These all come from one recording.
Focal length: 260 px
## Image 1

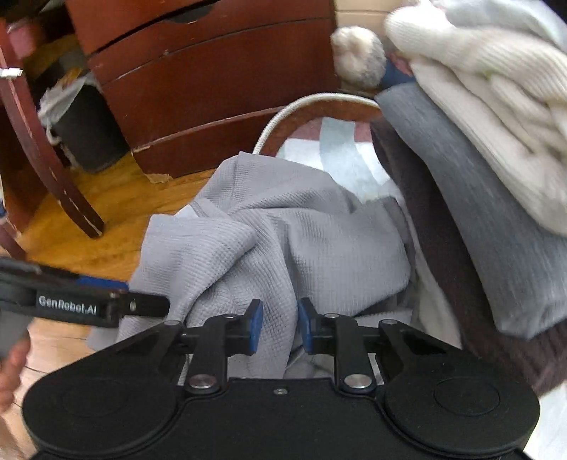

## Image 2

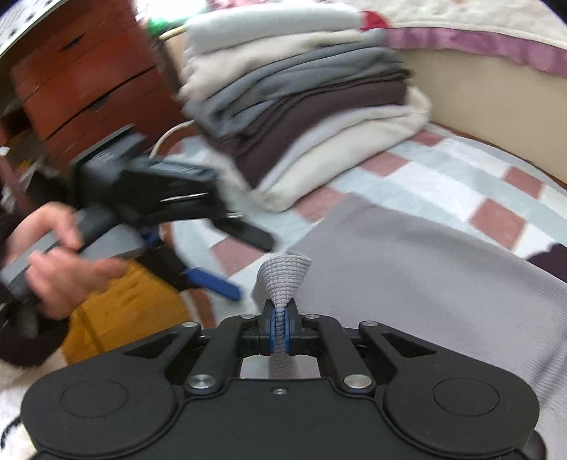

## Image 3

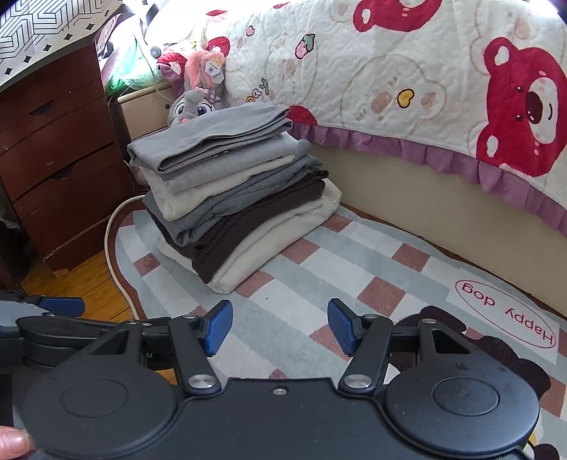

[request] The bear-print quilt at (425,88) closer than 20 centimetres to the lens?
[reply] No
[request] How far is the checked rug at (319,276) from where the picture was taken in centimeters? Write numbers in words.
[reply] Fifty-one centimetres
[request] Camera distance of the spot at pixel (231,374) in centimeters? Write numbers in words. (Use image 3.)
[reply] Thirty-seven centimetres
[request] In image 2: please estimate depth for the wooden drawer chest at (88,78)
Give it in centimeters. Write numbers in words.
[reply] Forty-two centimetres
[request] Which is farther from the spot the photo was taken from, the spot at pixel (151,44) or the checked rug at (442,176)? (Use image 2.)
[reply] The spot at pixel (151,44)
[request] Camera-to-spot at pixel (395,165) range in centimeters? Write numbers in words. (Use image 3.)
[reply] Fifty-two centimetres
